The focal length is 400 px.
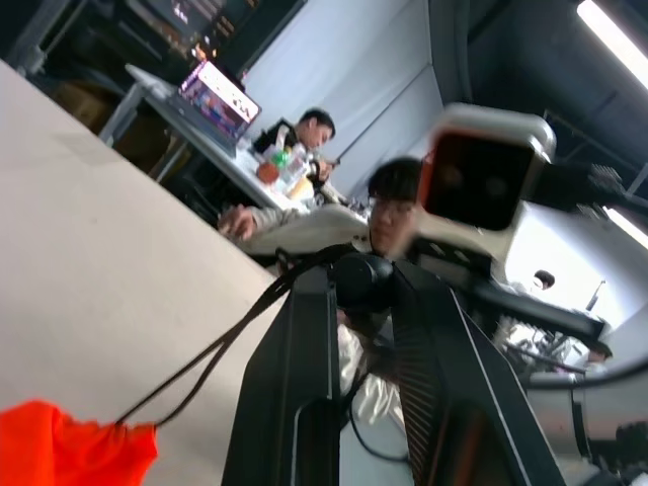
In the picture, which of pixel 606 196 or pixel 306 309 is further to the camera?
pixel 606 196

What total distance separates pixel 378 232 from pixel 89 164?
2.082 feet

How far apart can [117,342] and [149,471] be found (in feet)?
0.350

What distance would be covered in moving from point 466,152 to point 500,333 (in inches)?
2.95

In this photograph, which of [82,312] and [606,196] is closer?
[606,196]

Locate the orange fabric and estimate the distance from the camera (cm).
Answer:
[60, 446], 20.5 cm

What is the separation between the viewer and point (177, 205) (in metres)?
0.616

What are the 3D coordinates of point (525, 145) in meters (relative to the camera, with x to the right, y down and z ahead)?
(0.071, -0.035, 0.140)

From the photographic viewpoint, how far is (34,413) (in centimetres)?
20.4

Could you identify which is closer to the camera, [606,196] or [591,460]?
[606,196]

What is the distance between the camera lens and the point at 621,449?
262 mm

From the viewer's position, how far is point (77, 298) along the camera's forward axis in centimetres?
30.5

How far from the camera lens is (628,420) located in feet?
0.865

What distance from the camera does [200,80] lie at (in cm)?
143.1

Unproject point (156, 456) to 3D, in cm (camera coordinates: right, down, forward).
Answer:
(-10.3, 13.0, 24.2)

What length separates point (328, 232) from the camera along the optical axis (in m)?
1.061

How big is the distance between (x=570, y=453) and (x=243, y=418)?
1.047 ft

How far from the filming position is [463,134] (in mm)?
150
